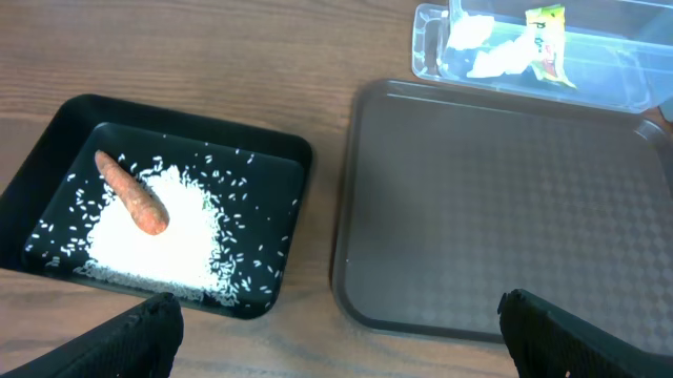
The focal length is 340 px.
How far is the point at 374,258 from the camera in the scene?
0.35 meters

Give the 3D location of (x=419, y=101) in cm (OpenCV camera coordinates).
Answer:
(10.2, -11.4, 44.0)

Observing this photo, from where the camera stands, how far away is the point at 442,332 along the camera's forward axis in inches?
12.94

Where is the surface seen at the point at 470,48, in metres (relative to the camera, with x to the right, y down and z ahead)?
(0.158, -0.170, 0.410)

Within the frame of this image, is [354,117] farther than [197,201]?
Yes

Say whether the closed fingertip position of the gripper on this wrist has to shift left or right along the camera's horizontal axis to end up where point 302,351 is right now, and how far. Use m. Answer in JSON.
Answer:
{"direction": "left", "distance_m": 0.033}

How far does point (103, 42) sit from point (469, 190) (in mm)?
504

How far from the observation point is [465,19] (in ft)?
1.26

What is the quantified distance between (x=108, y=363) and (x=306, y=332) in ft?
0.90

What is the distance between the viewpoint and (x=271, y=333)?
31.9 cm

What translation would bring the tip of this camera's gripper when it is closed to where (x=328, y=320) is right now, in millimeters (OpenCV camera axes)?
(-10, 93, 232)

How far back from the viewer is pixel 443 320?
333mm

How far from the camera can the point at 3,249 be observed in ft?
1.03

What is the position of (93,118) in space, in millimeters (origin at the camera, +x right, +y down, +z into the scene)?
(-277, -81, 380)

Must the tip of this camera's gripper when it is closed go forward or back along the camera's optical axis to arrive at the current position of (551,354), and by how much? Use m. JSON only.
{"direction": "back", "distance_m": 0.019}

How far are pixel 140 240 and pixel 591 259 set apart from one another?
1.562ft

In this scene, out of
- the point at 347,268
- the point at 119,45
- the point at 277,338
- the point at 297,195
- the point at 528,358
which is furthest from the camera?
the point at 119,45

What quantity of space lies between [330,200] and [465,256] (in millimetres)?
156

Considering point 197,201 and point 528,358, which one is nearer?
point 528,358

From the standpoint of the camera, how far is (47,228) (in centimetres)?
33.9

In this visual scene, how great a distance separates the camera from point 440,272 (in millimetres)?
352

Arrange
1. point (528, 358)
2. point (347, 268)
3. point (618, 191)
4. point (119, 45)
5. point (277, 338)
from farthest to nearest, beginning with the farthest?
1. point (119, 45)
2. point (618, 191)
3. point (347, 268)
4. point (277, 338)
5. point (528, 358)

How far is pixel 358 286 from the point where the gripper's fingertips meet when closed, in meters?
0.25

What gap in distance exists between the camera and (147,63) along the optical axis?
0.44 meters

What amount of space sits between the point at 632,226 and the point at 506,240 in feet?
0.52

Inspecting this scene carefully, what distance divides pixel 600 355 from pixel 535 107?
18.20 inches
